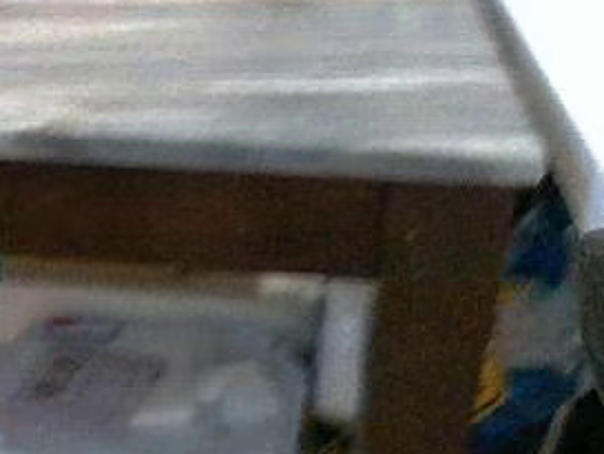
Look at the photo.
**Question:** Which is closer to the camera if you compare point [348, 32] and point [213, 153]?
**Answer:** Point [213, 153].

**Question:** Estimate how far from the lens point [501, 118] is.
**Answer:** 433 mm.

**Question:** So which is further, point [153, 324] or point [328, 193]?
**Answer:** Point [153, 324].

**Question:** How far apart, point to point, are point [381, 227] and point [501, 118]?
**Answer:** 76 mm.

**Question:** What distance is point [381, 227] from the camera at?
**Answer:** 437 mm.

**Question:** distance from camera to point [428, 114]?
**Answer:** 432 mm.

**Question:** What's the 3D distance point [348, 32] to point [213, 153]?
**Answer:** 165 mm.

